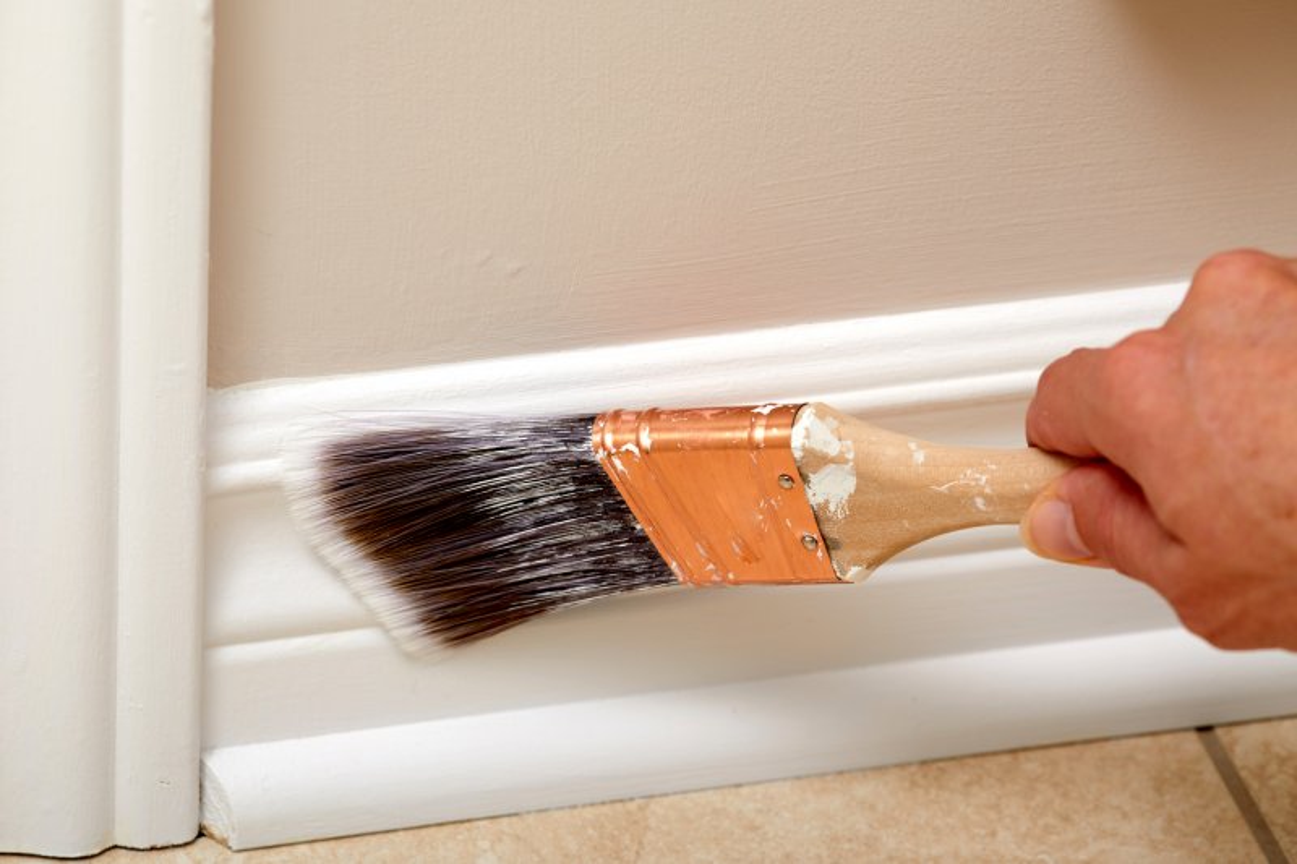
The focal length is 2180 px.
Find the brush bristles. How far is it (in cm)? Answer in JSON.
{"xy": [467, 521], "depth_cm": 75.5}
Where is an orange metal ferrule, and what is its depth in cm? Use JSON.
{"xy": [717, 493], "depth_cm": 72.5}
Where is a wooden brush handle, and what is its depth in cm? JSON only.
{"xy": [907, 485], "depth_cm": 69.6}
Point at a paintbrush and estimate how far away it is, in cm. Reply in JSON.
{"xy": [623, 508], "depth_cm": 74.9}
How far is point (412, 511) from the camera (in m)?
0.751
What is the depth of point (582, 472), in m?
0.747
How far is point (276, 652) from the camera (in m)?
0.783
